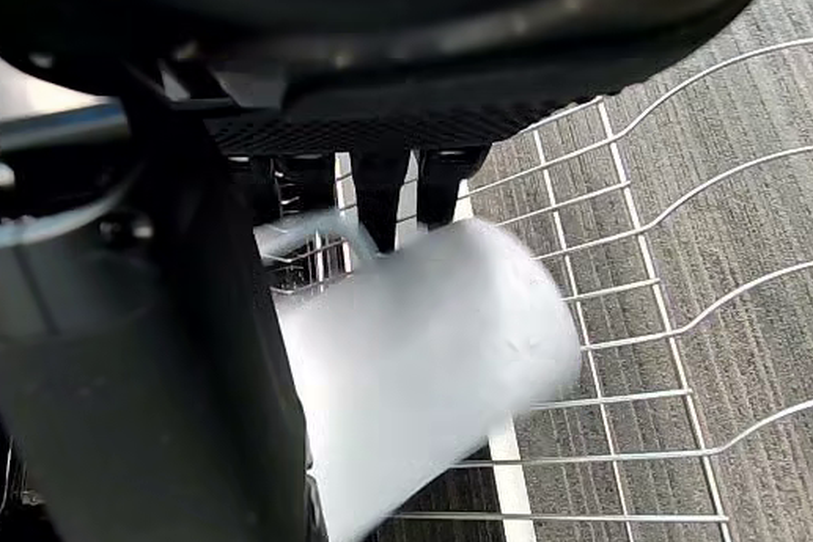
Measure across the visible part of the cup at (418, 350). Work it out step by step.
True span ≈ 6.7 cm
Endpoints: (380, 256), (463, 458)
Span in pixels = √((463 − 380)² + (458 − 256)²) = 218 px
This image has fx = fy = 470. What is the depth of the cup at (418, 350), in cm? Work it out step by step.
Distance from the camera = focal length × true span ÷ span in pixels = 470 × 6.7 ÷ 218 = 14.4 cm
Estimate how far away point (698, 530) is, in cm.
49.1
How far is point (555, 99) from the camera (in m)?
0.063
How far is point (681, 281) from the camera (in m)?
0.546
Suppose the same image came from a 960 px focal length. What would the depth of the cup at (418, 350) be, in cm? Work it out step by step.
Distance from the camera = focal length × true span ÷ span in pixels = 960 × 6.7 ÷ 218 = 29.5 cm
